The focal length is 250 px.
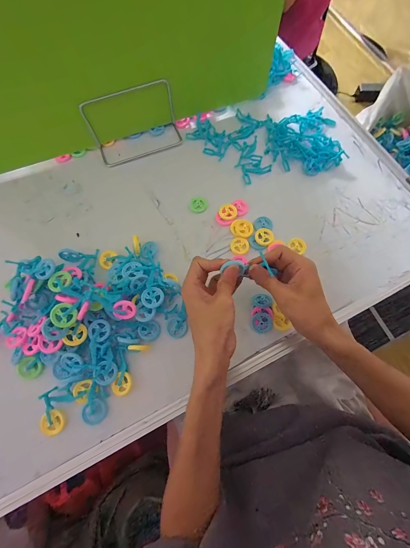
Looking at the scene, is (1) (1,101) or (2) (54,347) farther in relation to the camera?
(1) (1,101)

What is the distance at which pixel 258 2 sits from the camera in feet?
1.257

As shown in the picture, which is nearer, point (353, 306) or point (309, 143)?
point (353, 306)

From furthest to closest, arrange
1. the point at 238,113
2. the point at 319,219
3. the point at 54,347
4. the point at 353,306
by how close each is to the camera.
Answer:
the point at 238,113 > the point at 319,219 > the point at 353,306 > the point at 54,347

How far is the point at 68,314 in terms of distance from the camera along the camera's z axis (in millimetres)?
312

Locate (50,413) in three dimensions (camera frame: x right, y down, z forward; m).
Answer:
(-0.194, 0.175, 0.315)

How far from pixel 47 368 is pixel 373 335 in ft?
3.095

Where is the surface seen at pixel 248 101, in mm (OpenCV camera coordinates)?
(87, -342, 499)

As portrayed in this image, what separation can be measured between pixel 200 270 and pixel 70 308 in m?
0.170

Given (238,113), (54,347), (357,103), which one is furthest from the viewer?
(357,103)

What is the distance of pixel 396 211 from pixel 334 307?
202mm

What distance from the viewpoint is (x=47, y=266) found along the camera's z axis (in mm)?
336

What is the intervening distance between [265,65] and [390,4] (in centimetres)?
162.9

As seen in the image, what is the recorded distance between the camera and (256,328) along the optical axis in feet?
1.150

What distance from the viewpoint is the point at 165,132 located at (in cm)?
47.8

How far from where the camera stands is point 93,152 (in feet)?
1.515

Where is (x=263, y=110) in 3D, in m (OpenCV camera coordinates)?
(0.116, -0.324, 0.499)

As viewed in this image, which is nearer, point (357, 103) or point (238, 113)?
point (238, 113)

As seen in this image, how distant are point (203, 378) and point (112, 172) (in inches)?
15.30

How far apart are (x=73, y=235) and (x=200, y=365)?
0.983ft

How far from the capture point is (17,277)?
13.52 inches

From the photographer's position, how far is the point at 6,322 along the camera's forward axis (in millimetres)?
345

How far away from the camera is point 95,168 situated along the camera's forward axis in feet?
1.492
